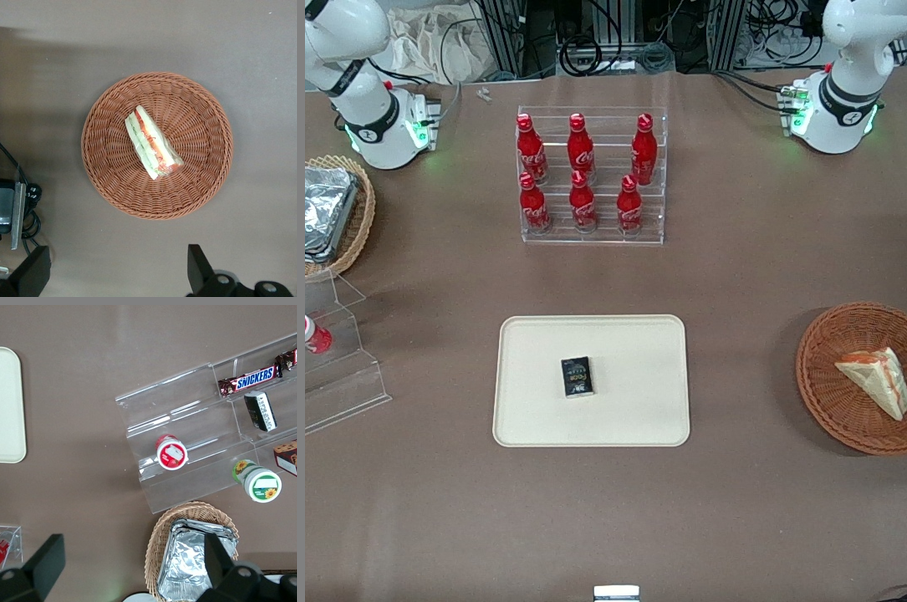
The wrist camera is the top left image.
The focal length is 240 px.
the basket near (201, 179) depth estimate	19.6 inches.
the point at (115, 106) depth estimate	19.0 inches.
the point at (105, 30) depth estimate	18.9 inches.
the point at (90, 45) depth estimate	19.3 inches.
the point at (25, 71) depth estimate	20.0 inches.
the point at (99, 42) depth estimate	19.2 inches.
